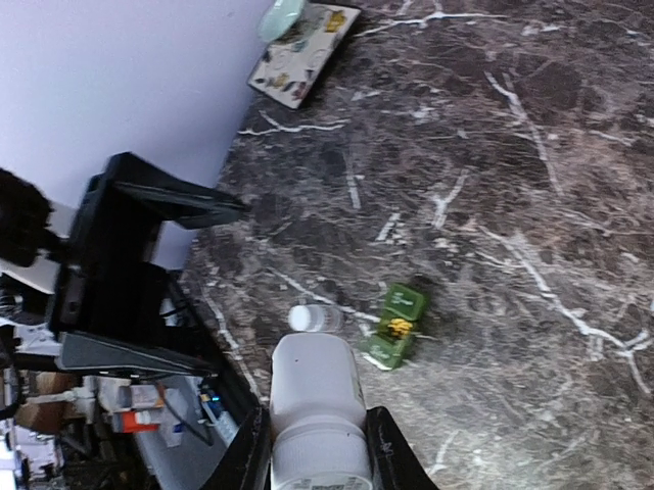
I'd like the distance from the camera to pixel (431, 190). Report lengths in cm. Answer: 36.5 centimetres from the camera.
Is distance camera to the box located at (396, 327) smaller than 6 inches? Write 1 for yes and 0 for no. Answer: 0
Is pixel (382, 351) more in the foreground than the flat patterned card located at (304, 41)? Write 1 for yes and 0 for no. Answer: 1
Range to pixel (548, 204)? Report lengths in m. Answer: Close to 0.275 metres.
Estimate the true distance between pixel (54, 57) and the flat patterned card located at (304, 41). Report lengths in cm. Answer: Around 45.7 centimetres.
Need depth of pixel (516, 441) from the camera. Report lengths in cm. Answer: About 25.1 centimetres from the camera.
